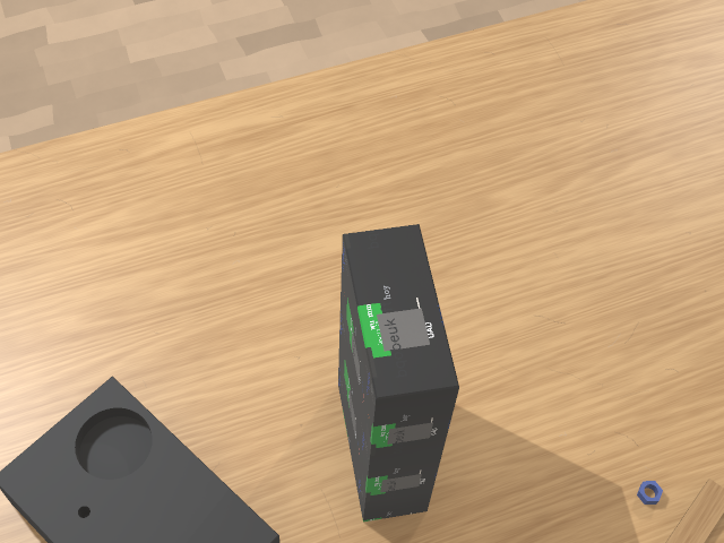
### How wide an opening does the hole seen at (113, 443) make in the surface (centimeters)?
around 4.4 centimetres

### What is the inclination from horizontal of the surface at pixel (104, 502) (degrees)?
around 0°

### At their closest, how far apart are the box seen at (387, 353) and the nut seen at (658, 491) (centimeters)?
around 13.1 centimetres

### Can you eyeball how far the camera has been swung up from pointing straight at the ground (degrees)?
around 31°

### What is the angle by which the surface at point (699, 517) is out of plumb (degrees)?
around 90°

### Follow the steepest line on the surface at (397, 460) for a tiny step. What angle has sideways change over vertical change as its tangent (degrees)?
around 0°

